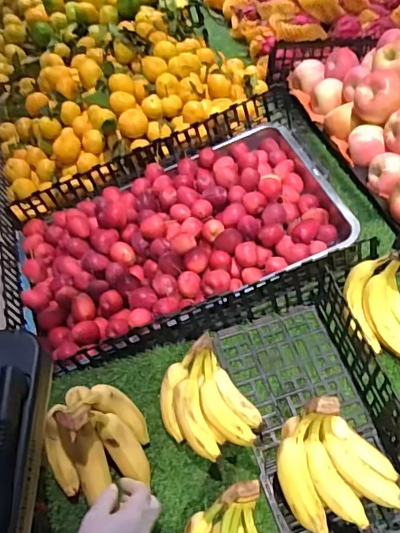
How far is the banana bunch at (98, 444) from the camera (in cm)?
63.9
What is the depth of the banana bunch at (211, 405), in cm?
67.8
